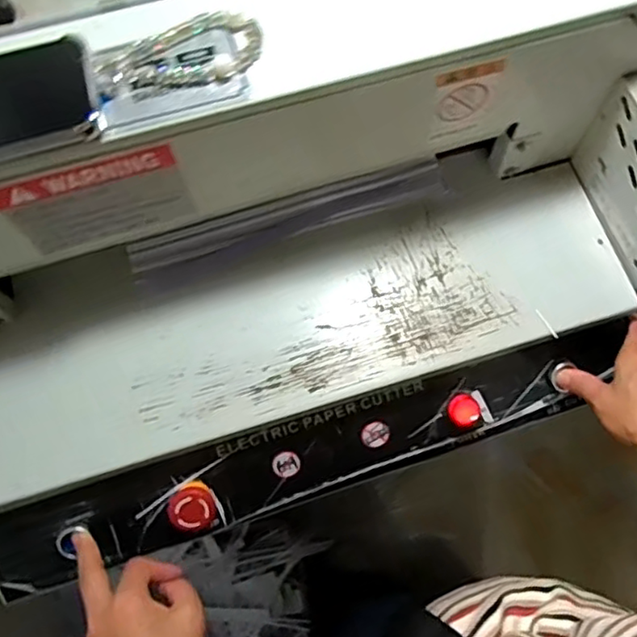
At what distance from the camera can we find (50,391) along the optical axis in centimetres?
54.2

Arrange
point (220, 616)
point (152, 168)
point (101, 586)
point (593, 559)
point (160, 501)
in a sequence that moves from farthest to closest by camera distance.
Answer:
point (593, 559) > point (220, 616) > point (160, 501) > point (101, 586) > point (152, 168)

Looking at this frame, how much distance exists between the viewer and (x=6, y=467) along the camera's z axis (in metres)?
0.52

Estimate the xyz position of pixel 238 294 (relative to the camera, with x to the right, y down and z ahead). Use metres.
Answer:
(-0.073, -0.023, 0.570)

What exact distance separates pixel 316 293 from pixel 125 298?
17.2cm

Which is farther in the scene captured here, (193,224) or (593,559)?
(593,559)

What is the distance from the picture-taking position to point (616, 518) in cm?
129.8

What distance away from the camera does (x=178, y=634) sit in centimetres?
45.0

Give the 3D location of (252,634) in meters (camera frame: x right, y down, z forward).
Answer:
(-0.112, 0.543, 1.079)

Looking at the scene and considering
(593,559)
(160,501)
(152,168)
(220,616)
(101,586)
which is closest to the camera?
(152,168)

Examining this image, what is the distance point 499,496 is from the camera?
1352mm

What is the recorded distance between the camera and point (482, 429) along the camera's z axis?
571 millimetres

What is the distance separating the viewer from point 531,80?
564 mm

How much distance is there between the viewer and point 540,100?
0.57 metres

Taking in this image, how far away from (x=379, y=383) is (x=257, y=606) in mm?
715

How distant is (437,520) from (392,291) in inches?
37.24

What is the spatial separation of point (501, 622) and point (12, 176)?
41.9 centimetres

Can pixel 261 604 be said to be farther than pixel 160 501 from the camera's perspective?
Yes

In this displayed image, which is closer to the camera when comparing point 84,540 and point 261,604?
point 84,540

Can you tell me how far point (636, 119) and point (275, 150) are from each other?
301mm

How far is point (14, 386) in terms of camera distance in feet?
1.78

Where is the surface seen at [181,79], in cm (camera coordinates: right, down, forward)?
(-8.5, -15.0, 38.6)

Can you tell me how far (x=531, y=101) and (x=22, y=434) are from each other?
0.55 m
